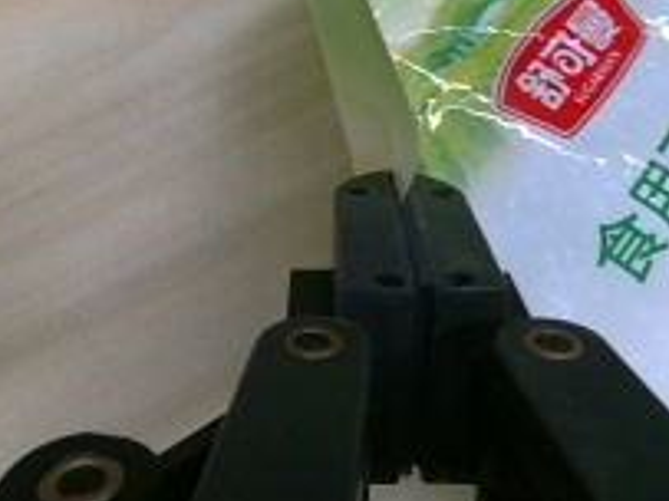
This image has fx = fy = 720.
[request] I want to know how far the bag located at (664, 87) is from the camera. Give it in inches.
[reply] 5.3
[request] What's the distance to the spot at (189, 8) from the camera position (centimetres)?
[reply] 15.1
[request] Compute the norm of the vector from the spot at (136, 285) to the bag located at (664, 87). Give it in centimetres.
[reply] 10.6
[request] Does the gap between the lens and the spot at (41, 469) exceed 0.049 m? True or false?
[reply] True
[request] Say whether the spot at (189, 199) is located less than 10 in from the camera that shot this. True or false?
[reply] True
